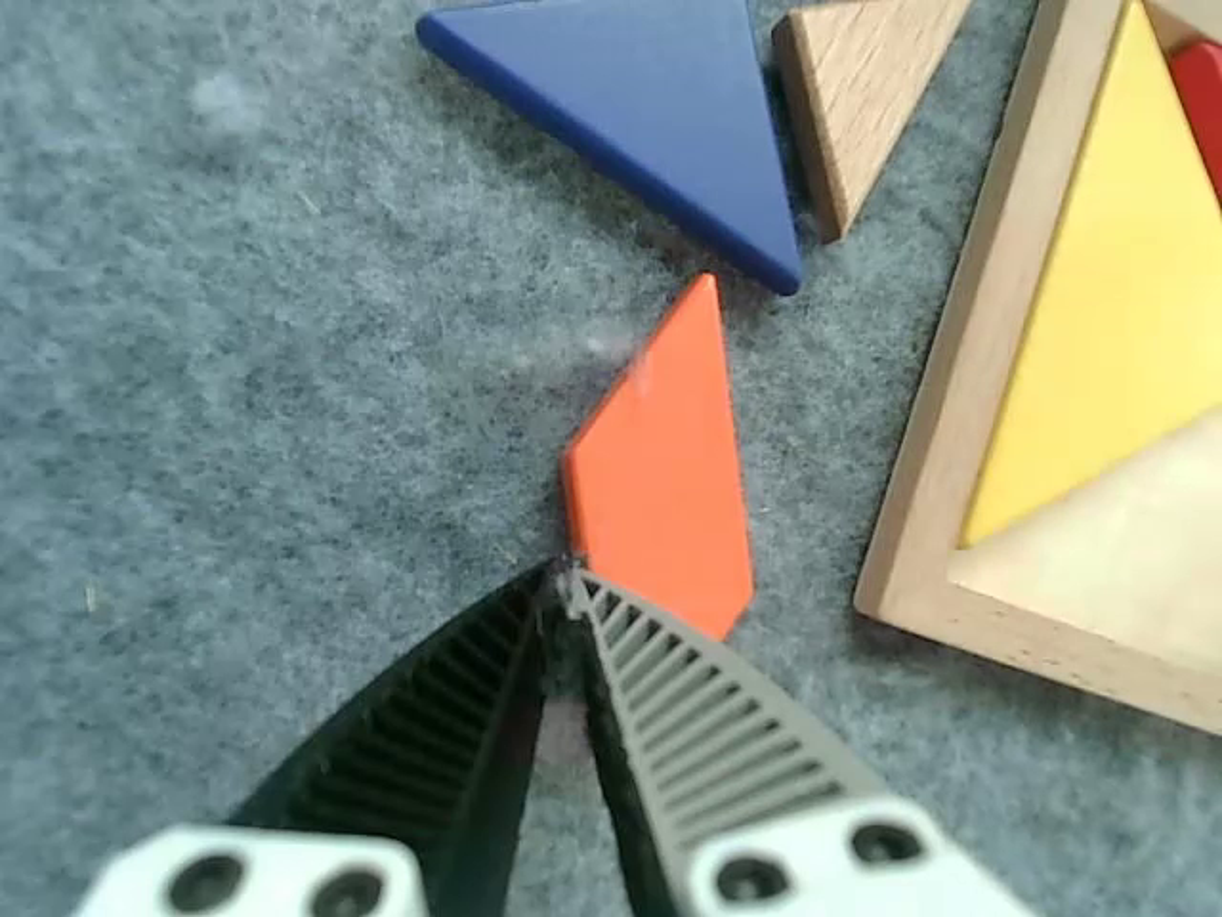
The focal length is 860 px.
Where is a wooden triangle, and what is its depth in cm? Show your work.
Location: (860, 79)
Edge pixels: (774, 55), (903, 125)
Span in the image = sqrt((903 - 774)^2 + (125 - 55)^2) = 147 px
Physical span ≈ 2.2 cm
Depth = focal length * physical span / span in the image = 860 * 2.2 / 147 = 12.9 cm
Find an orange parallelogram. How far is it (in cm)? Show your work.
Location: (659, 469)
Edge pixels: (561, 474), (738, 453)
Span in the image = sqrt((738 - 561)^2 + (474 - 453)^2) = 178 px
Physical span ≈ 2.6 cm
Depth = focal length * physical span / span in the image = 860 * 2.6 / 178 = 12.6 cm
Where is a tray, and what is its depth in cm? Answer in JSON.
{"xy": [955, 383], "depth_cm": 13.4}
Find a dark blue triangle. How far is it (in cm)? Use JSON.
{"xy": [640, 98], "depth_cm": 11.9}
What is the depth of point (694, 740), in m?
0.09
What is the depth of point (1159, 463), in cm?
14.9
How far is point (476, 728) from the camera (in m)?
0.10
